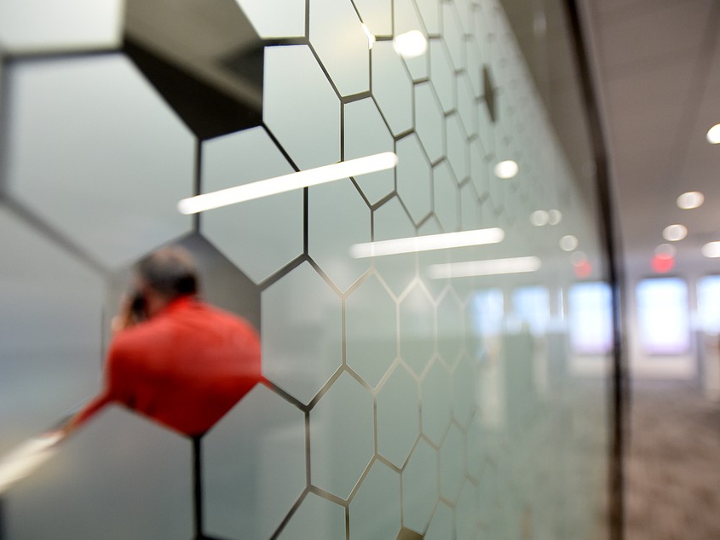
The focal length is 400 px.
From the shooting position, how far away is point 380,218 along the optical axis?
0.89 feet

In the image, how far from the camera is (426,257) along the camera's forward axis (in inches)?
13.5

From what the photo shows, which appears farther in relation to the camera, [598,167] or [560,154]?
[598,167]

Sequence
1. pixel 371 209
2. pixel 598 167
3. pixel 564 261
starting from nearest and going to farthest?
pixel 371 209 < pixel 564 261 < pixel 598 167

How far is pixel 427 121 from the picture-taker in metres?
0.36

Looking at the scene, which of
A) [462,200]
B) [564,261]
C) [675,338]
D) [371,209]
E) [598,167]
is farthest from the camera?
[675,338]

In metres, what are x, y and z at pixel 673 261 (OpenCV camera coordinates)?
(4.73, -0.13, 5.90)

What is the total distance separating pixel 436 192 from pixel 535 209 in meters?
0.58

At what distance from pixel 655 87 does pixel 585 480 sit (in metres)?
1.65

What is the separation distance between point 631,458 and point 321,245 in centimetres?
318

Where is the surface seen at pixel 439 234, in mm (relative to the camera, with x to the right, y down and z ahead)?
(74, -32, 368)

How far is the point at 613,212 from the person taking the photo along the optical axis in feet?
8.85

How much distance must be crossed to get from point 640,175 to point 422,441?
2.94 meters

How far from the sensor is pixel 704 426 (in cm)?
332

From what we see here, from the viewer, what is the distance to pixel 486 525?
1.47 ft

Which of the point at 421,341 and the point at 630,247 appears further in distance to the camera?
the point at 630,247

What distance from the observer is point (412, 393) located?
31cm

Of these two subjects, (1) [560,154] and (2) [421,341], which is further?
(1) [560,154]

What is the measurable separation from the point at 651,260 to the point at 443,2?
289 inches

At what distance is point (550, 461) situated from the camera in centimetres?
82

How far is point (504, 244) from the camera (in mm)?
589

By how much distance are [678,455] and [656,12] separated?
8.92 ft

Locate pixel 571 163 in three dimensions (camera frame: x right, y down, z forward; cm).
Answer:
(78, -39, 145)
